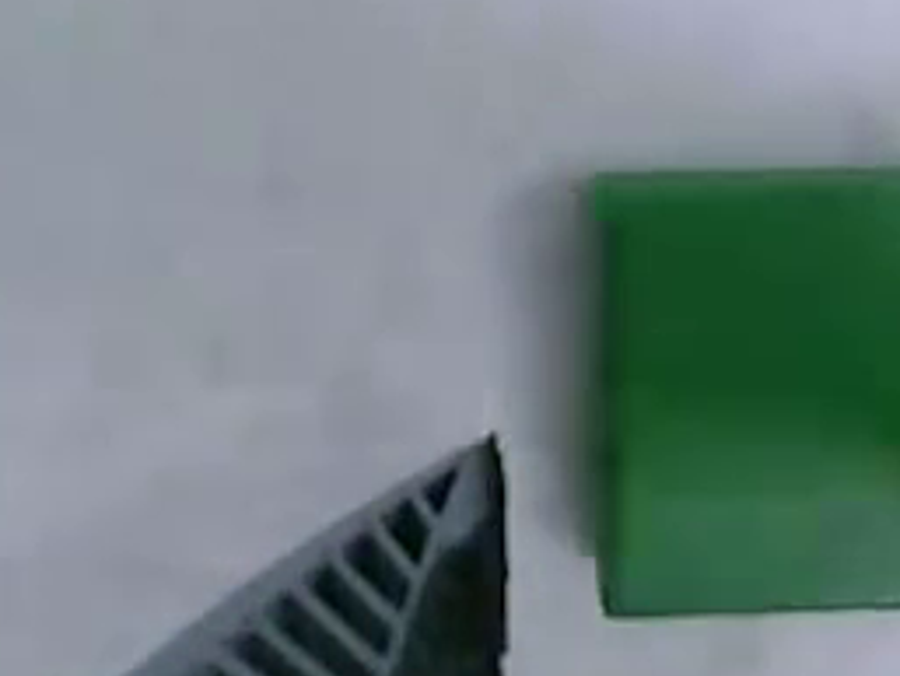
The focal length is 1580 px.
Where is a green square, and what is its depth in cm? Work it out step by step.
Position in the image: (817, 387)
Endpoints: (817, 169), (817, 611)
Apparent size = 611 - 169 = 442 px
Actual size: about 3.6 cm
Distance from the camera = focal length * actual size / apparent size = 1580 * 3.6 / 442 = 12.9 cm
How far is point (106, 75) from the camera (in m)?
0.123
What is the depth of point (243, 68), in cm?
12.4
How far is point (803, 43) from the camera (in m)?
0.129
